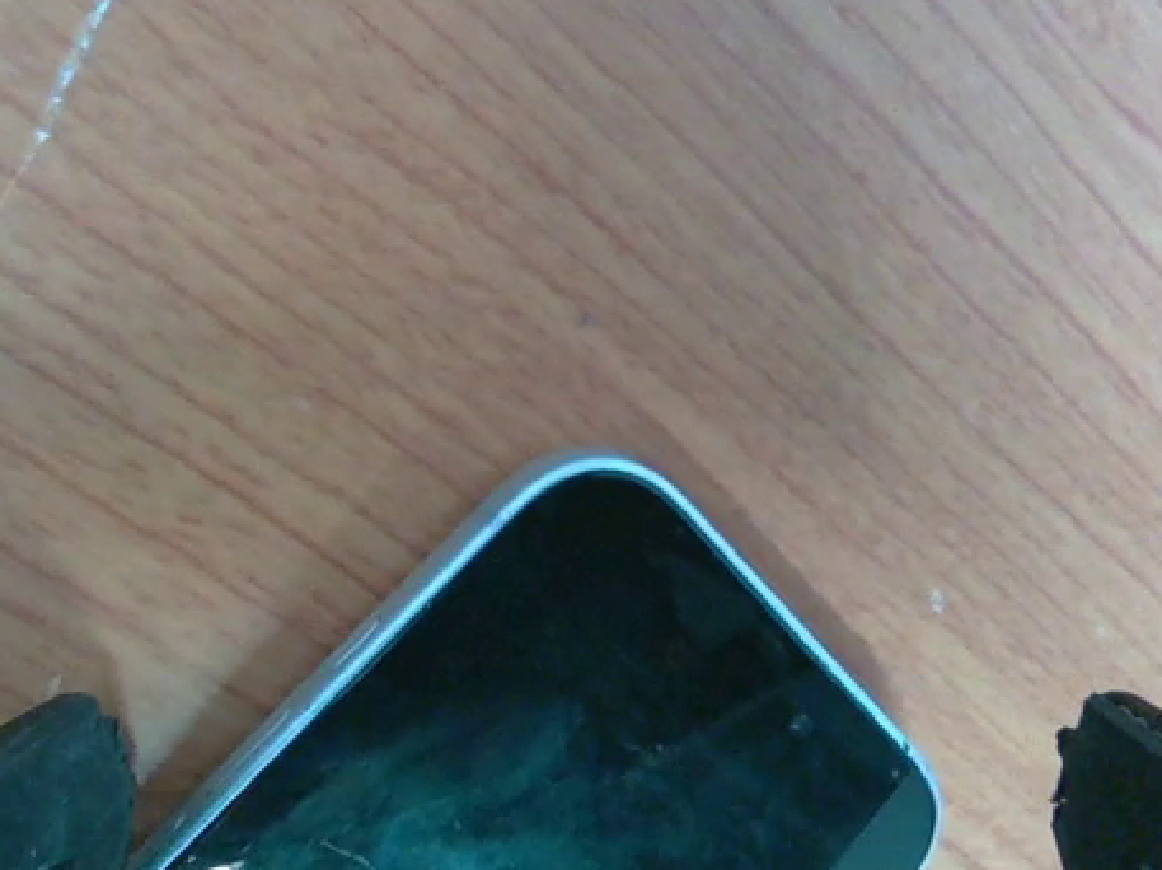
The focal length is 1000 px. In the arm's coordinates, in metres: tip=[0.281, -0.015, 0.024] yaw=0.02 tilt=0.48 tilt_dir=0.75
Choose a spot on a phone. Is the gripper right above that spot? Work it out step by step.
Phone: pixel (581, 769)
Spot straight below the gripper: (546, 702)
Offset right in the picture ≈ 0.004 m
Offset up in the picture ≈ -0.008 m
Picture right, in the arm's axes = (cos(yaw), sin(yaw)) = (cos(0.02), sin(0.02)) = (1.000, 0.020)
Picture up, in the arm's axes = (-sin(yaw), cos(yaw)) = (-0.020, 1.000)
Move = offset right * picture right + offset up * picture up = 0.004 * (1.000, 0.020) + (-0.008) * (-0.020, 1.000) = (0.004, -0.008) m
Target = tip + move = (0.281, -0.015) + (0.004, -0.008) = (0.285, -0.023) m
Distance to move = sqrt(0.004^2 + (-0.008)^2) = 0.009 m
Lined up (within 0.02 m)? 0.009 < 0.02, so yes
